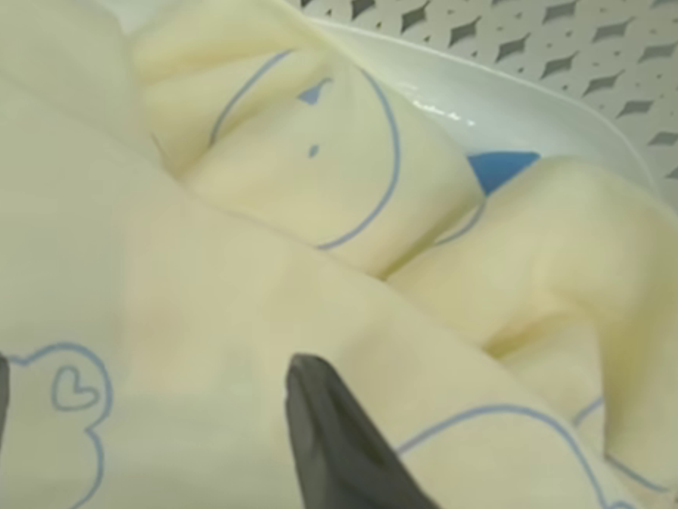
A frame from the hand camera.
am i right that the surface at x=199, y=59 is further from camera than the surface at x=355, y=481 Answer: yep
How far from the camera would you say the surface at x=663, y=286 is? Give it in inches. Answer: Judging by eye, the surface at x=663, y=286 is 6 inches from the camera.
Which is closer to where the photo was taken from, the surface at x=466, y=81 or the surface at x=495, y=475? Answer: For the surface at x=466, y=81 versus the surface at x=495, y=475, closer to the camera is the surface at x=495, y=475.
Looking at this photo, what's the depth of the surface at x=435, y=374? Give it in inches. Answer: The surface at x=435, y=374 lies at roughly 5 inches from the camera.
